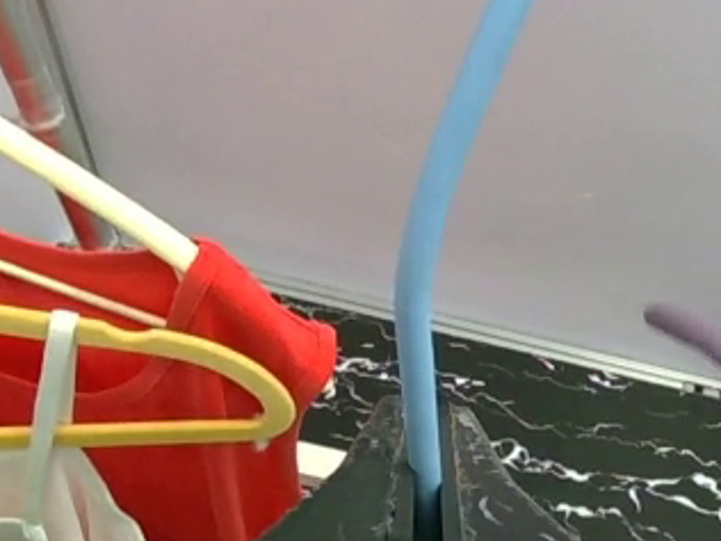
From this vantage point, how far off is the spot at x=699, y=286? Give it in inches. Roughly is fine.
That's 31 inches.
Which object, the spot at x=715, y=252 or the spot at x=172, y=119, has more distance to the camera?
That would be the spot at x=172, y=119.
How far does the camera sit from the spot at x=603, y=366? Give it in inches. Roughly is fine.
Somewhere near 32 inches.
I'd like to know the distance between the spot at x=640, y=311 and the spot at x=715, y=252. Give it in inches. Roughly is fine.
They're about 4 inches apart.
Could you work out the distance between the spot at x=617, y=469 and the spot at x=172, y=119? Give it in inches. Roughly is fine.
It comes to 20 inches.
